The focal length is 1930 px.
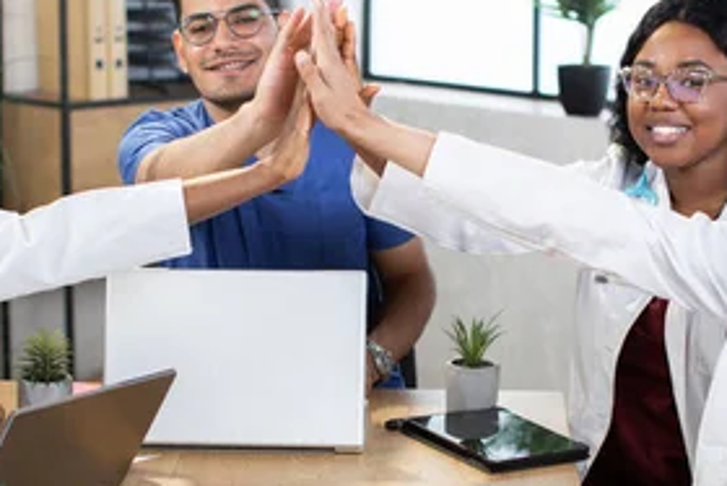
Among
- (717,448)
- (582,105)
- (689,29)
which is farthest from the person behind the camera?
(582,105)

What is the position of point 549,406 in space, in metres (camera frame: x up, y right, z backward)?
(-0.25, 0.29, -3.00)

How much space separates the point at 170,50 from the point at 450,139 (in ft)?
9.77

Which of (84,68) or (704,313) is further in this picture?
(84,68)

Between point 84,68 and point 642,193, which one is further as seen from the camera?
point 84,68

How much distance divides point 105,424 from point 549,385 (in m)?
2.81

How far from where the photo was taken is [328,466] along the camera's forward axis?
8.77 ft

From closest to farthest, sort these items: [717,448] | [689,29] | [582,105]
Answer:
[717,448]
[689,29]
[582,105]

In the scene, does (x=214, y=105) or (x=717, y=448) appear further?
(x=214, y=105)

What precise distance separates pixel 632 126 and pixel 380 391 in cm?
58

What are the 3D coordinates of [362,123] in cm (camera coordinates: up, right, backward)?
(18, 0, -284)

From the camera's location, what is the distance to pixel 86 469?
248 cm

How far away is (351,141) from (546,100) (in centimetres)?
266

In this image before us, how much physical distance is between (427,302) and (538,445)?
0.74 meters

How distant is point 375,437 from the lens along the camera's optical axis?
281cm

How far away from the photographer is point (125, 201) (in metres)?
2.71

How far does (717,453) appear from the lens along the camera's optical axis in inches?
100

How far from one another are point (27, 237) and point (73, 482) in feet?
1.29

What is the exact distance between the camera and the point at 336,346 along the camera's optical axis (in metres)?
2.68

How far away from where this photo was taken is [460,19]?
572cm

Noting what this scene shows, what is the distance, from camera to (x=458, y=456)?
2722 millimetres

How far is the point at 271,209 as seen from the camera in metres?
3.28

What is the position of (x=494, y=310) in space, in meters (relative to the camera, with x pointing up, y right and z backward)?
(-0.18, 0.36, -5.24)
